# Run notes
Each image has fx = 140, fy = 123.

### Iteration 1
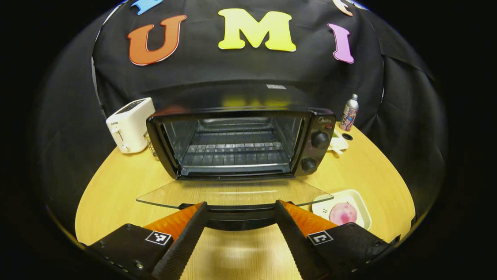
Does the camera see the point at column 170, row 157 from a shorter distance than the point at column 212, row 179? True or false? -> true
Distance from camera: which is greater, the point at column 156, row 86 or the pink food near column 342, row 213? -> the point at column 156, row 86
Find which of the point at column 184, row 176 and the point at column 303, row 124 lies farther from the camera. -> the point at column 184, row 176
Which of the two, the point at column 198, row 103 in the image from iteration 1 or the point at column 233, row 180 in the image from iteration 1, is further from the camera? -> the point at column 233, row 180 in the image from iteration 1

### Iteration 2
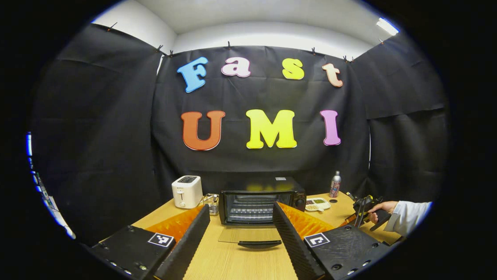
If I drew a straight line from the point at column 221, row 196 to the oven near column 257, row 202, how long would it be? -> approximately 9.9 inches
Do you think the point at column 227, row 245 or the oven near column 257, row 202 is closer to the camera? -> the point at column 227, row 245
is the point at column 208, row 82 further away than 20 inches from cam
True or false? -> true
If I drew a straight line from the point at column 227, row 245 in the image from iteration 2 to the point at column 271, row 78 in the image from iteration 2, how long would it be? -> approximately 45.4 inches
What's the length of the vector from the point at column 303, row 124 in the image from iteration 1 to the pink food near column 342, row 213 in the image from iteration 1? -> approximately 9.4 inches
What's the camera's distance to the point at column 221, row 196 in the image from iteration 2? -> approximately 18.7 inches
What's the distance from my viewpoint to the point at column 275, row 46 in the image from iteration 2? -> approximately 39.0 inches
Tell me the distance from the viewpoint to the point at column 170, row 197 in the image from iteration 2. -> approximately 35.0 inches
